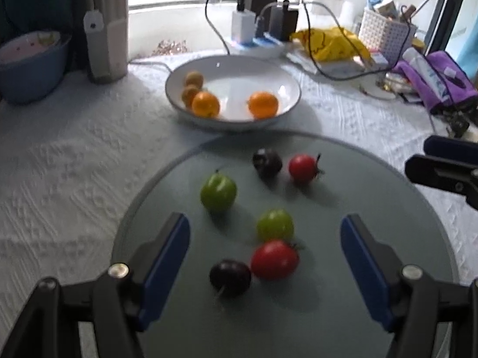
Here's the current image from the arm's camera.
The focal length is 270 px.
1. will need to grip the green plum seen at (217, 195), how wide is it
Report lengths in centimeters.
2.8
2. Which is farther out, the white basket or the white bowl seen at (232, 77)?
white basket
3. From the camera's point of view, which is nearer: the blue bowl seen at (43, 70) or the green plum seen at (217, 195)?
green plum
